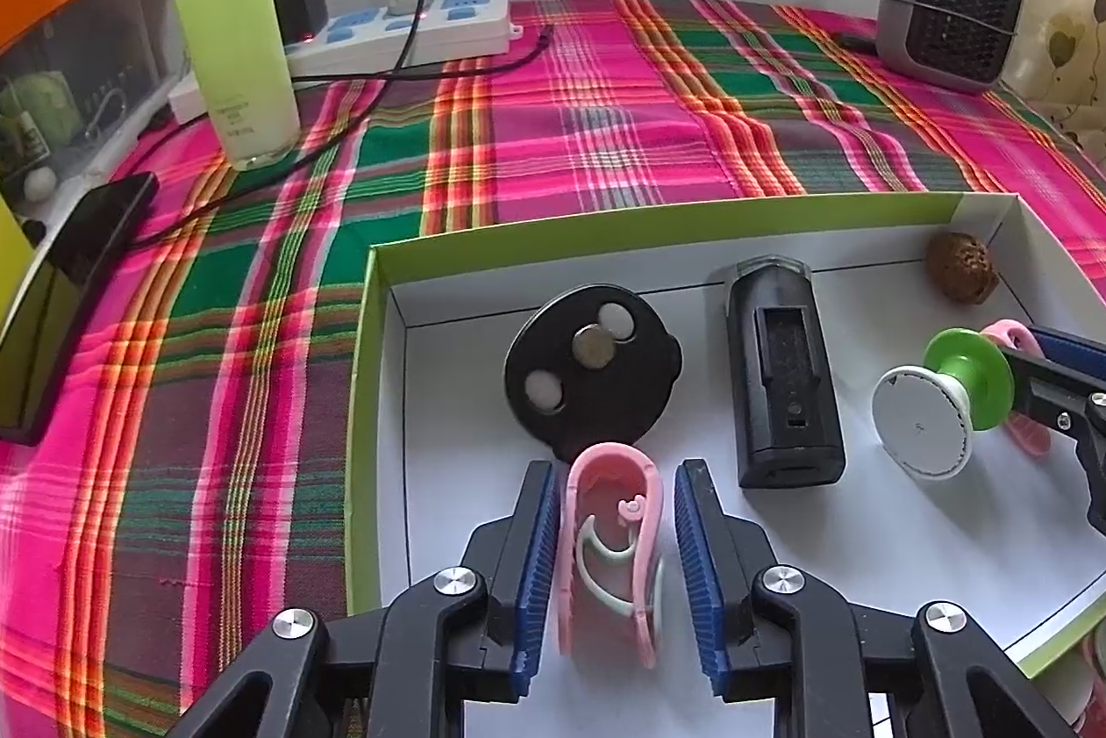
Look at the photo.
nearer to lens (the green-rimmed white tray at (x=367, y=358) / the walnut at (x=963, y=266)): The green-rimmed white tray
straight-line distance the black disc at (x=590, y=371) to the plaid-covered bench at (x=617, y=112): 156 mm
the black disc at (x=590, y=371) depth: 130 mm
sensor-to-pink clip at (x=612, y=551) distance: 106 mm
the black holder at (x=779, y=384) real width: 26 mm
